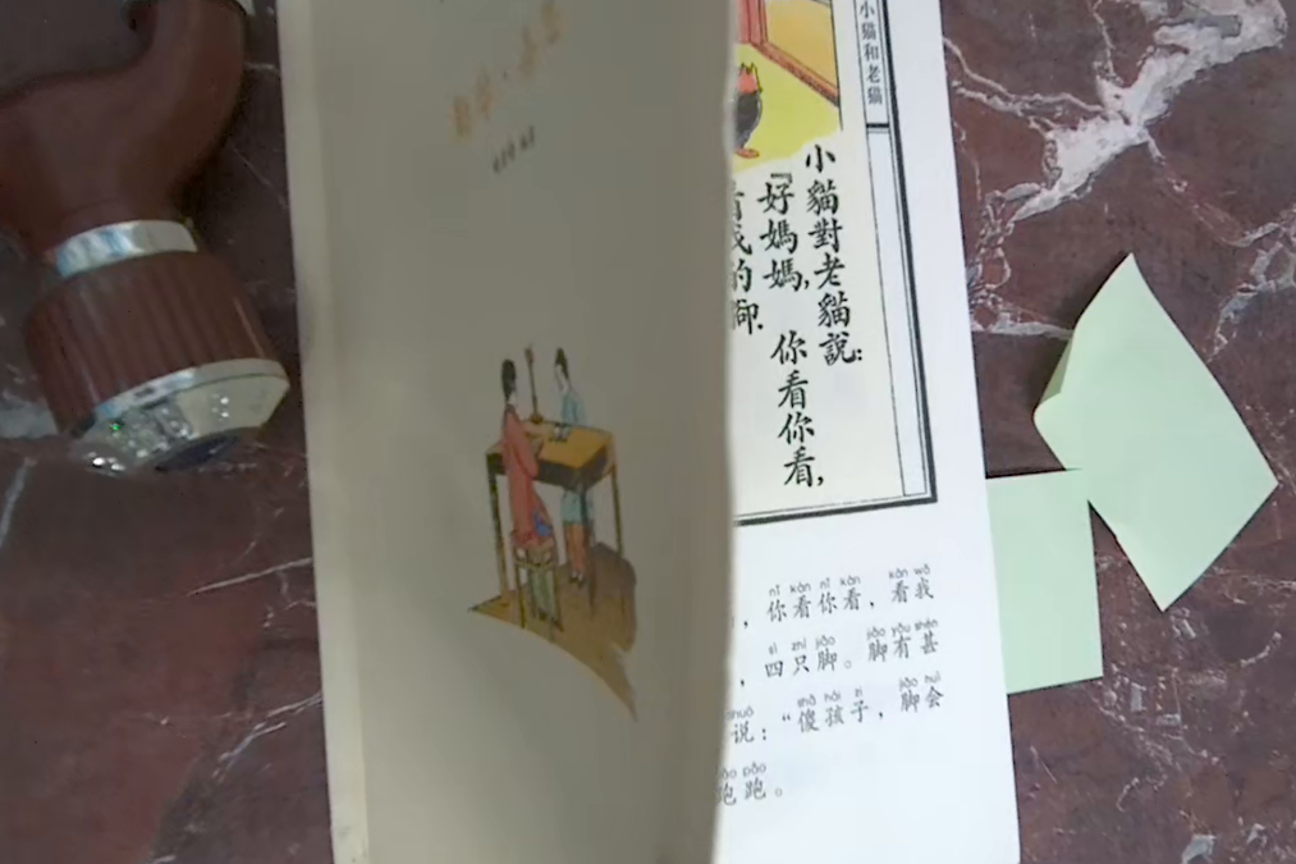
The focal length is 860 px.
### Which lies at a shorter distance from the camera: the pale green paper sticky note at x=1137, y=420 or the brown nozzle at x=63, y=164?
the brown nozzle

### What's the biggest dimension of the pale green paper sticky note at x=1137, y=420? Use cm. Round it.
about 7 centimeters

